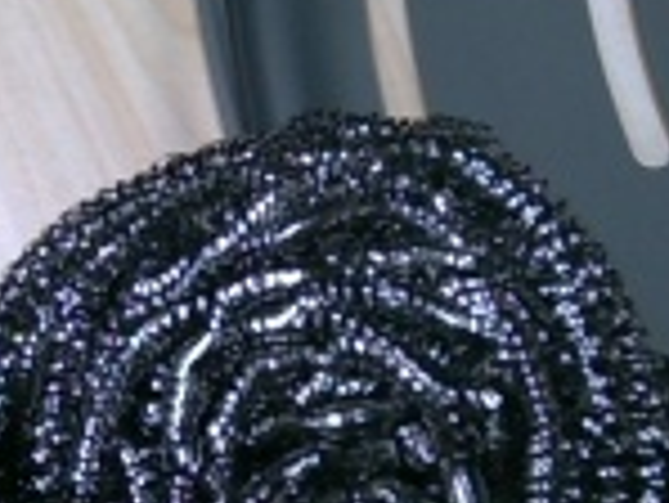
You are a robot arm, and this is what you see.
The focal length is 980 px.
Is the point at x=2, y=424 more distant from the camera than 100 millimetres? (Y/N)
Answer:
N
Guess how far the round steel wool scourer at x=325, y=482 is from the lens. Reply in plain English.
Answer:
Maybe 60 millimetres.
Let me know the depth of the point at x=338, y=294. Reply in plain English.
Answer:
62 millimetres from the camera.
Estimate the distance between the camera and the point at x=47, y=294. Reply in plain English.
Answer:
Somewhere near 65 millimetres.
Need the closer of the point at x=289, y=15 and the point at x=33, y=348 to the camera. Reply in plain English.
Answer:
The point at x=33, y=348.
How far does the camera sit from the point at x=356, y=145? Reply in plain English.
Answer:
I'd say 66 millimetres.
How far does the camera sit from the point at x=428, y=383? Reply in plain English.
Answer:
It's roughly 61 millimetres from the lens.
